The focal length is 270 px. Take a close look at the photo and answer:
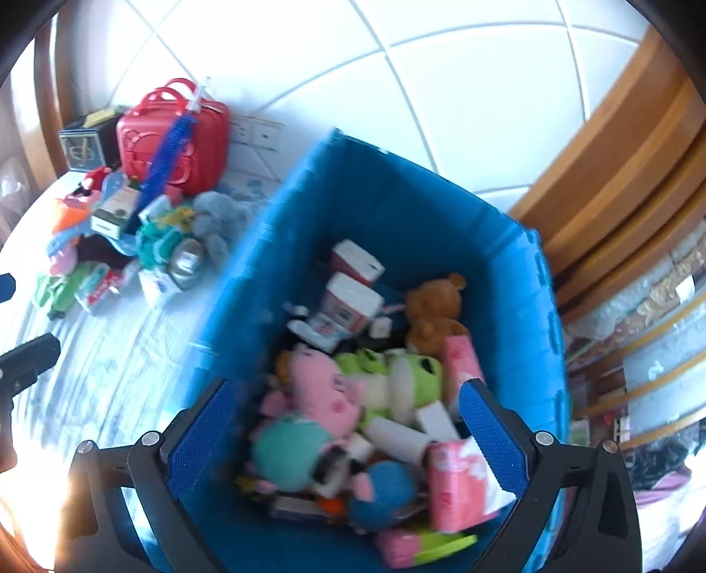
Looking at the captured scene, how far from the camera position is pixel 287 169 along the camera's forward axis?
68.8 centimetres

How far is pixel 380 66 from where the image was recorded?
422 millimetres

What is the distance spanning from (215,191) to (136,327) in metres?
0.415

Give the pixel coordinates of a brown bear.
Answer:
(434,317)

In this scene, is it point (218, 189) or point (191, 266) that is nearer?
point (191, 266)

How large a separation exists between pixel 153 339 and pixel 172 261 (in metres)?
0.156

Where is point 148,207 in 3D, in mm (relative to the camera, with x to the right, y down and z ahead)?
(-397, -164, 409)

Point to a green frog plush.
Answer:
(397,379)

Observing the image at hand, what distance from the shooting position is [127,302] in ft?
1.374

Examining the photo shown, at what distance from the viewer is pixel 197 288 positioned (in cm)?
49.1

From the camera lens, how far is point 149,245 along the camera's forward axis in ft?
1.339

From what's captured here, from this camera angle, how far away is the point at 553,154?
1.547 feet

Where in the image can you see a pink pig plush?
[326,392]

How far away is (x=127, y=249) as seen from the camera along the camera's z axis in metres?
0.396

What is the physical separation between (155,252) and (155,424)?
0.320 metres

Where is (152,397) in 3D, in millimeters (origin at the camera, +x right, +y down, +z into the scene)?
(-347, 187, 359)

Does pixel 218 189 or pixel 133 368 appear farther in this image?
pixel 218 189

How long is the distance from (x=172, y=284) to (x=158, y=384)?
196mm

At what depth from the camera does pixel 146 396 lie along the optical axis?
355 mm
